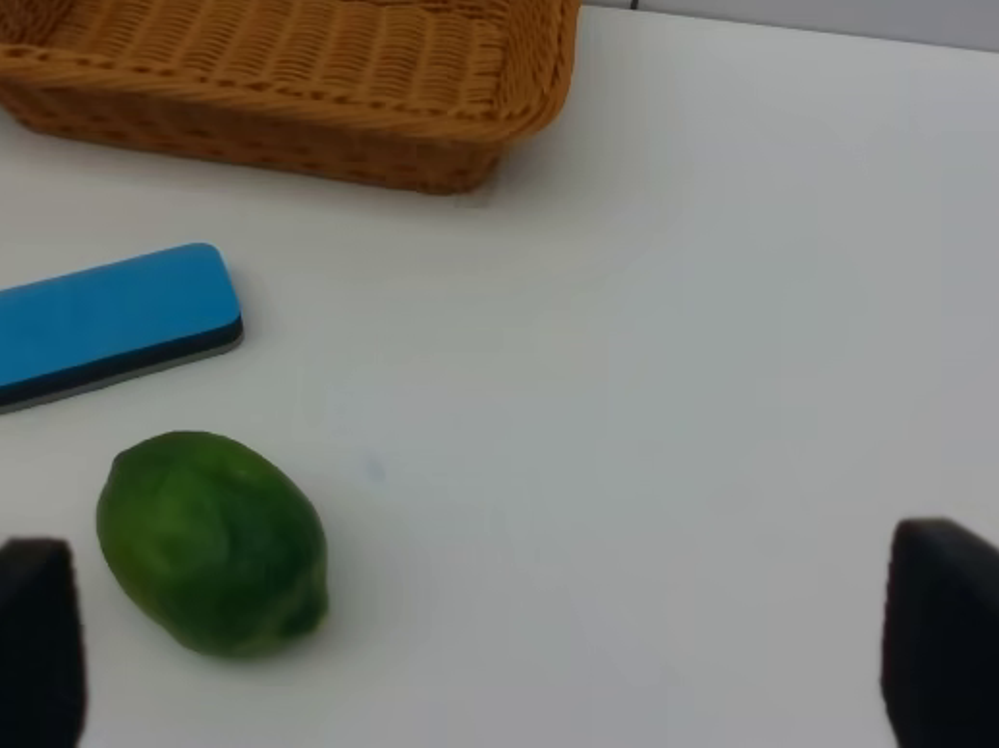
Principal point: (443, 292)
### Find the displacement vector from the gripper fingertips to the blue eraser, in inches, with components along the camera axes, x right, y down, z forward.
-5.7, -0.7, 13.3

